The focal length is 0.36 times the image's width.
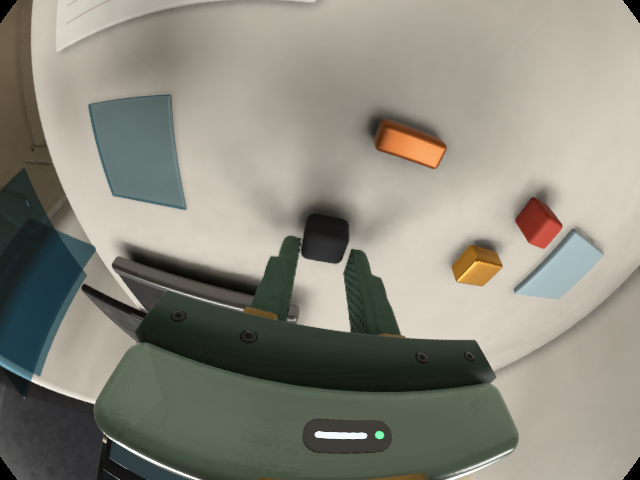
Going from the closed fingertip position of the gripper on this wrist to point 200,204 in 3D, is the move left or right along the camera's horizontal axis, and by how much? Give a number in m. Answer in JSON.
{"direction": "left", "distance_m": 0.088}

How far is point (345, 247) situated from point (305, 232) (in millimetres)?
26

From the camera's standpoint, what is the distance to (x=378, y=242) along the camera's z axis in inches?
6.41

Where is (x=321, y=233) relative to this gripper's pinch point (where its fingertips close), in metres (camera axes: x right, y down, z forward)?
(-0.001, -0.014, -0.018)

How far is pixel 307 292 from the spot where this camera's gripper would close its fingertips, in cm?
7.7

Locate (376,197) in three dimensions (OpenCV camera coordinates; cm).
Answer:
(3.4, -2.6, 13.6)

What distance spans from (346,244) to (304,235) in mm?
25

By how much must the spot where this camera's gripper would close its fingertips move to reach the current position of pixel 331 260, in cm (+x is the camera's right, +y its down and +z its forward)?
(0.5, 0.2, -0.5)

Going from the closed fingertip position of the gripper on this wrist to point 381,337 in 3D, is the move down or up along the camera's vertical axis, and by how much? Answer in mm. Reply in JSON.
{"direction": "down", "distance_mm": 19}

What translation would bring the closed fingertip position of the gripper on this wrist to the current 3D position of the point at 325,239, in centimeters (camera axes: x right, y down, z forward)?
(0.1, -1.1, -1.7)

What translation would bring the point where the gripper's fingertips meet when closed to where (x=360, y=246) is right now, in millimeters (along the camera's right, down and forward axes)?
(27, -6, 15)

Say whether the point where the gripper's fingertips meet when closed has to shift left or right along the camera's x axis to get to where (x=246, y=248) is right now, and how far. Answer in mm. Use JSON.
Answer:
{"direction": "left", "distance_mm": 61}

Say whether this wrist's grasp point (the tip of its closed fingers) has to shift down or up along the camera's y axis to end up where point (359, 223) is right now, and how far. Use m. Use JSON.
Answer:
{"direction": "up", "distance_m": 0.021}

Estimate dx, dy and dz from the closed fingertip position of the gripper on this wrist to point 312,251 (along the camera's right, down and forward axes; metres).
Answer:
(-0.007, -0.004, -0.010)

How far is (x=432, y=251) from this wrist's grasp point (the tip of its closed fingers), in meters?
0.085

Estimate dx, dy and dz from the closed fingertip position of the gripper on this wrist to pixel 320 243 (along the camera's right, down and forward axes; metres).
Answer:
(-0.002, -0.009, -0.015)

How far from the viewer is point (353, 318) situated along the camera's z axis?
0.359 feet

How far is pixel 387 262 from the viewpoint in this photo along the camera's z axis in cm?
17.7

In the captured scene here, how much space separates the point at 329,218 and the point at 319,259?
0.027m

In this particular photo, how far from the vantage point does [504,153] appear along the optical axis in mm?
101
